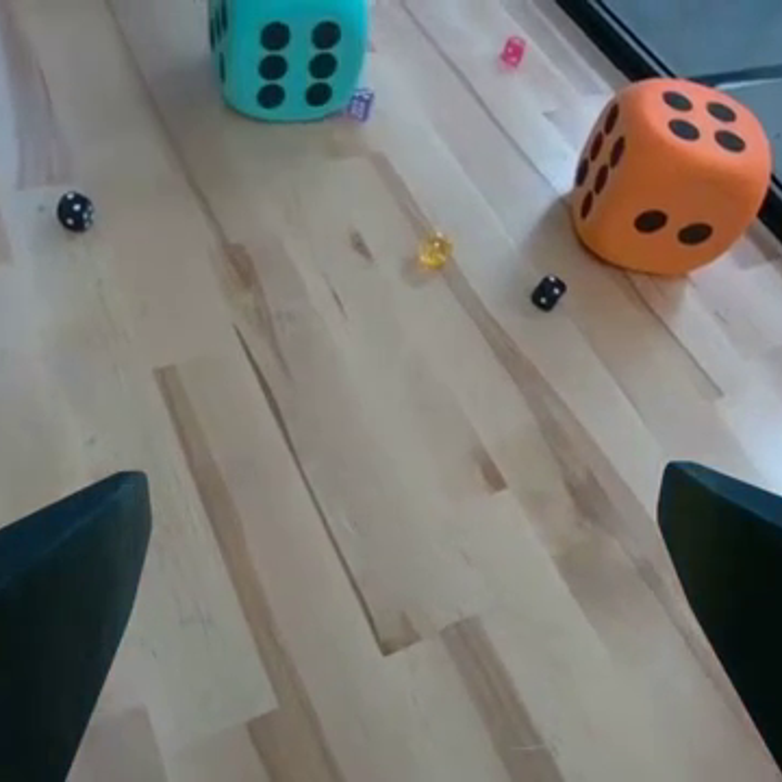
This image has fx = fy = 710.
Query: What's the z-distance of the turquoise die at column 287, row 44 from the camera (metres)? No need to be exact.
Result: Roughly 0.39m
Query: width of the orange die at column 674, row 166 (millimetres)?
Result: Roughly 98mm
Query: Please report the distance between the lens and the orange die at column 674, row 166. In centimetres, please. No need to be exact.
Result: Roughly 36cm
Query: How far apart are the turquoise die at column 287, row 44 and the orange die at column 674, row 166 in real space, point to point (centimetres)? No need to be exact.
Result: Roughly 21cm
